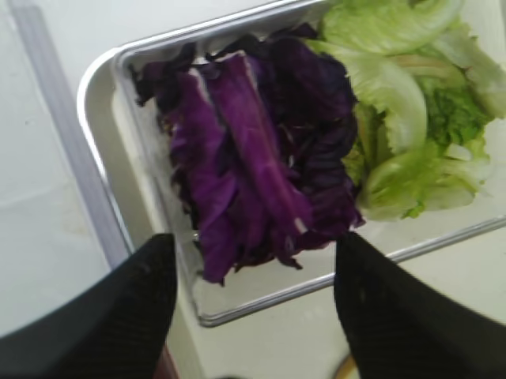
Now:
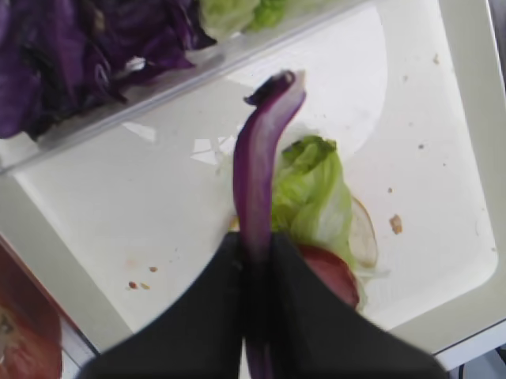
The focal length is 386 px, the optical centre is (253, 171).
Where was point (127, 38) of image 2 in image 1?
[312, 217]
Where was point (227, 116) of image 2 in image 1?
hidden
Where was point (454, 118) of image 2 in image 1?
out of view
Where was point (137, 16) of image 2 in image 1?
[323, 204]
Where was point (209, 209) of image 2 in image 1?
[325, 344]
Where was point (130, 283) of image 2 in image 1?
out of view
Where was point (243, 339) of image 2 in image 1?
on the gripper
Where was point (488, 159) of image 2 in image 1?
out of view
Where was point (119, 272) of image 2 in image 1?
out of view
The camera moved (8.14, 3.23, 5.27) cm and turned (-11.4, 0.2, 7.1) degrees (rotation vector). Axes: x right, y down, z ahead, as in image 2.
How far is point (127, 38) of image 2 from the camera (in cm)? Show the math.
Match in image 1: (312, 217)
Lens distortion: small
With the camera's turn undone = (312, 217) rotated by (11.4, -0.2, -7.1) degrees = (311, 133)
Shift in x = 311 - 127 = 184 px
Pixels from centre = 311 - 253 = 58 px
Depth = (focal length * move right - pixels from centre * move ahead) / shift = (386 * 8.14 - 58 * 5.27) / 184 = (3142.04 - 305.66) / 184 = 2836.38 / 184 = 15.4 cm
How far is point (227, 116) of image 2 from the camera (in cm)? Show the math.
Match in image 1: hidden, so can't triangulate
Depth ≈ 20.1 cm
